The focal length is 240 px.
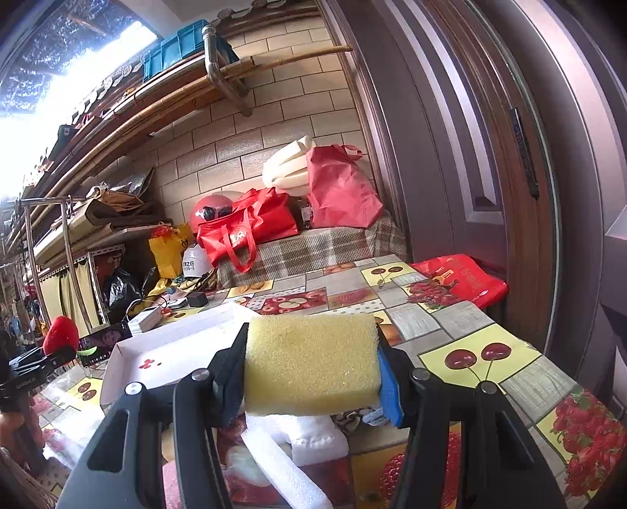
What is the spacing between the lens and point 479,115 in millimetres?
431

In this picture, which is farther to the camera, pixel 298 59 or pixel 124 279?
pixel 124 279

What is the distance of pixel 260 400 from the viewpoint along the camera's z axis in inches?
3.24

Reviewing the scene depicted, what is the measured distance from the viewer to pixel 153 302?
3.397 feet

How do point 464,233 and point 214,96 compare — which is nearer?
point 464,233

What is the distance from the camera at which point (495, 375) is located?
17.6 centimetres

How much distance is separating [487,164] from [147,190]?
5.386 feet

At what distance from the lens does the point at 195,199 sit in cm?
122.6

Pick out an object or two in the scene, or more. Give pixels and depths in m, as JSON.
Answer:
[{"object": "sponge", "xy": [314, 364], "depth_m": 0.092}]

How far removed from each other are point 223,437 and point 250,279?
0.77 m

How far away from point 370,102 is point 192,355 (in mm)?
1045

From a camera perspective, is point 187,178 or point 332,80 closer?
point 332,80

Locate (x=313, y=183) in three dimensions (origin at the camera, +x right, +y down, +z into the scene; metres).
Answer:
(0.011, -0.298, 0.841)

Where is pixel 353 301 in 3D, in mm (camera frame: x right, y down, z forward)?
(88, 74, 489)

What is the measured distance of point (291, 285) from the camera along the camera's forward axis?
2.317ft

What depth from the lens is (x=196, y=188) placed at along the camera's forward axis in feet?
3.98

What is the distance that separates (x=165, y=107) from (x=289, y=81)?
692 mm

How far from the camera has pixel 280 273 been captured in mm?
923
